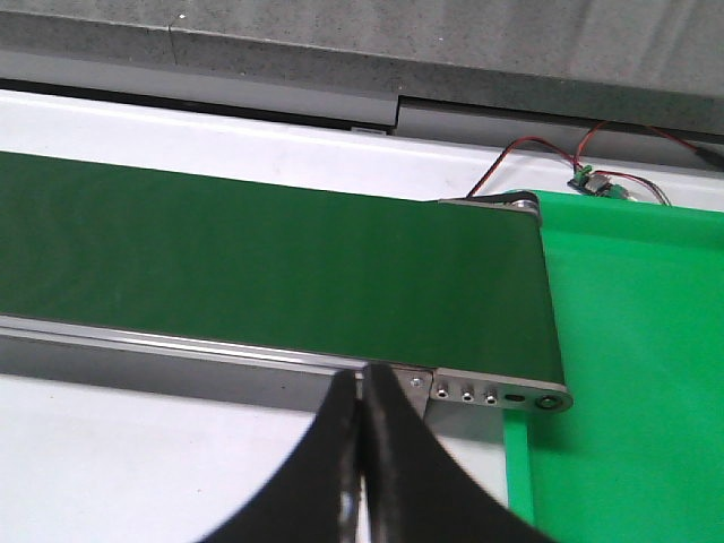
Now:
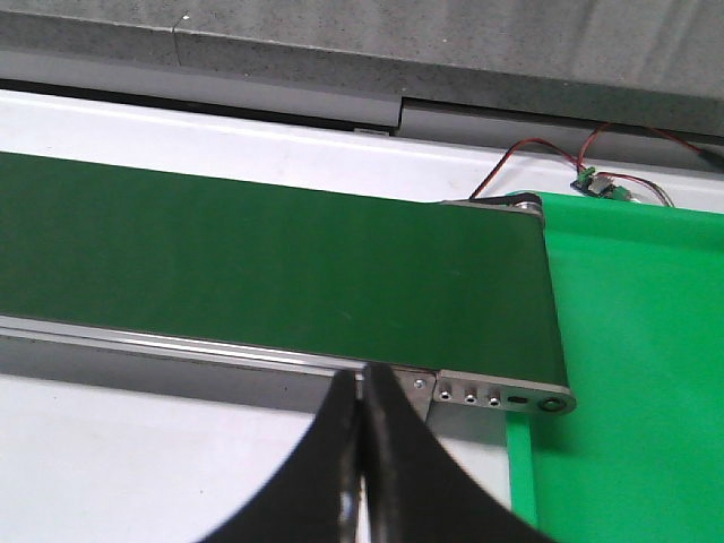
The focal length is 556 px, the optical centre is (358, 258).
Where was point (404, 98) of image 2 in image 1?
[401, 97]
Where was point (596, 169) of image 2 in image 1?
[593, 167]
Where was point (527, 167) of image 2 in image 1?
[524, 166]
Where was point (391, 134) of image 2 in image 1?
[389, 132]
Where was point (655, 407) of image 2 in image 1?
[652, 405]
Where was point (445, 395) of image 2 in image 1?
[442, 393]
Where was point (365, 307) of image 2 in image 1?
[362, 305]
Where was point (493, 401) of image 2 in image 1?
[490, 399]
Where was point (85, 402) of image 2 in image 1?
[82, 401]
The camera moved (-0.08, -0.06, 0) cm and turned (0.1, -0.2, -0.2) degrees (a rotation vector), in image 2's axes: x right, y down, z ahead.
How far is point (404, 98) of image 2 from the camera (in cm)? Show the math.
Same point in image 1: (401, 97)
Lens distortion: small
Without the rotation = (401, 97) rotated by (-0.1, 0.2, 0.2) degrees = (403, 98)
Disparity in x = 403 - 404 = -1 px, too small to triangulate
Depth ≈ 57.8 cm
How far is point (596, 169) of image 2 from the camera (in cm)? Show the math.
Same point in image 1: (593, 167)
Lens distortion: small
Without the rotation = (593, 167) rotated by (-0.1, 0.2, 0.2) degrees = (596, 169)
Disparity in x = 596 - 596 = 0 px, too small to triangulate
Depth ≈ 58.2 cm
